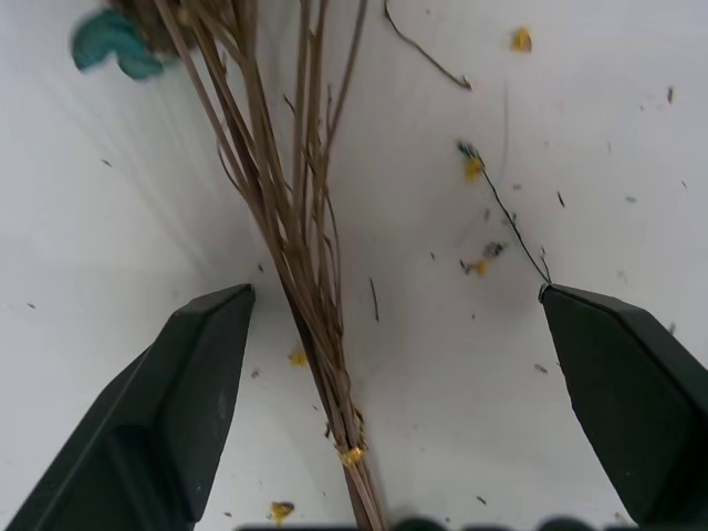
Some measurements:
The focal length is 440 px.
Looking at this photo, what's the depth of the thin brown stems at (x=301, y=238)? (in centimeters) Estimated at 10.4 cm.
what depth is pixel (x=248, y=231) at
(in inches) It's about 4.1 in away.
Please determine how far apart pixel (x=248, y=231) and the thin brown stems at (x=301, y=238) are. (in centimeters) 1.3 cm
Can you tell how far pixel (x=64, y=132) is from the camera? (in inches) Estimated at 3.9 in.
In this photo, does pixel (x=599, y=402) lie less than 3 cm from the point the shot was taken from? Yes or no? No.
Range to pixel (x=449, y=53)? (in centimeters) It's 10.7 cm away.
